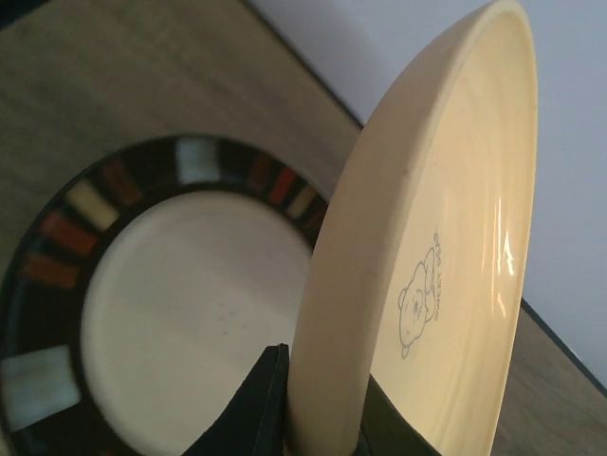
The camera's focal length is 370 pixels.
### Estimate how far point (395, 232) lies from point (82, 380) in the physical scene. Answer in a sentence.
The vector from point (82, 380) to point (395, 232) has a length of 7 inches.

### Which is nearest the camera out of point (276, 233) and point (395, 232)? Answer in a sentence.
Of point (276, 233) and point (395, 232), nearest the camera position is point (395, 232).

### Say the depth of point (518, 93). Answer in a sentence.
The estimated depth of point (518, 93) from the camera is 6 inches.

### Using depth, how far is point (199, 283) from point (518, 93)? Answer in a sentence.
The actual distance between point (199, 283) and point (518, 93) is close to 8 inches.

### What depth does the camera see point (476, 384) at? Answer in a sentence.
The distance from the camera to point (476, 384) is 8 inches.

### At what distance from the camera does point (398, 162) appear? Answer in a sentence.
Point (398, 162) sits 3 inches from the camera.

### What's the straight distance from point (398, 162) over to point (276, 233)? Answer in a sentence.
The 3D distance between point (398, 162) and point (276, 233) comes to 8 inches.

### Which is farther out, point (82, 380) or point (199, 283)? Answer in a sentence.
Between point (82, 380) and point (199, 283), the one lying at greater depth is point (199, 283).

